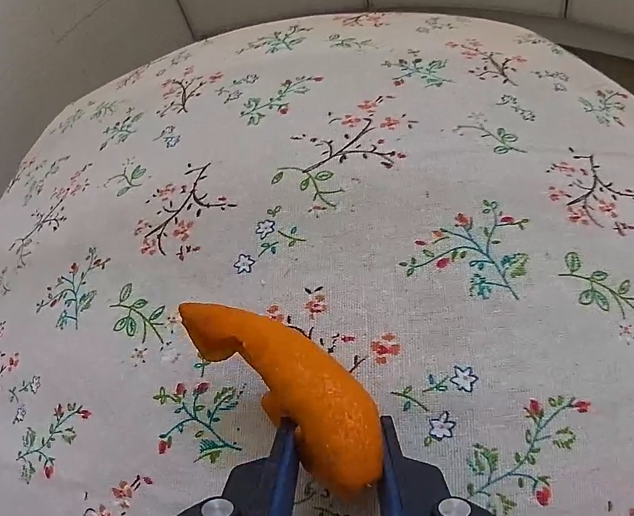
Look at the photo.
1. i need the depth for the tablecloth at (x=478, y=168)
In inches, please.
From the viewpoint of this photo, the tablecloth at (x=478, y=168) is 7.0 in away.
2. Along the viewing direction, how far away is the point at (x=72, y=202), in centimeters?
The camera sees the point at (x=72, y=202) at a depth of 23.6 cm.
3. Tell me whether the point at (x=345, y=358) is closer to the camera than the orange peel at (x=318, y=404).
no
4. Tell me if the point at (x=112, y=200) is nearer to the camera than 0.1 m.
no
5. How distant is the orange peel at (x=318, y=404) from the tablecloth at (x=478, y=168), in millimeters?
The straight-line distance between the tablecloth at (x=478, y=168) and the orange peel at (x=318, y=404) is 134 mm.
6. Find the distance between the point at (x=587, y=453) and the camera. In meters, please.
From the viewpoint of this photo, the point at (x=587, y=453) is 0.104 m away.
